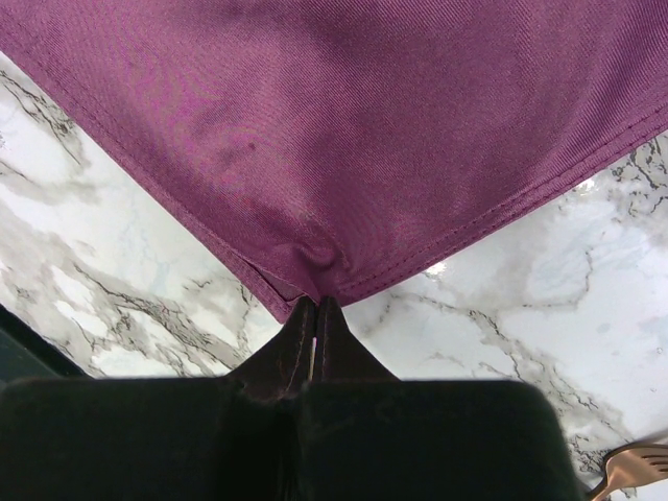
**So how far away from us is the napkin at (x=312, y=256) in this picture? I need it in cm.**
Approx. 14.8cm.

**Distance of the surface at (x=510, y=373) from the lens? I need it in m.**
Approx. 0.165m.

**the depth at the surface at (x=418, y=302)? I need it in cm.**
Approx. 15.5cm.

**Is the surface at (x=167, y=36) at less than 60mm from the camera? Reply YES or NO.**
NO.

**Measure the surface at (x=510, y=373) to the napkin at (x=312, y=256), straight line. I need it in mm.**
Approx. 94mm.

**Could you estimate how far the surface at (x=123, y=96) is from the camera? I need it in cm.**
Approx. 13.2cm.

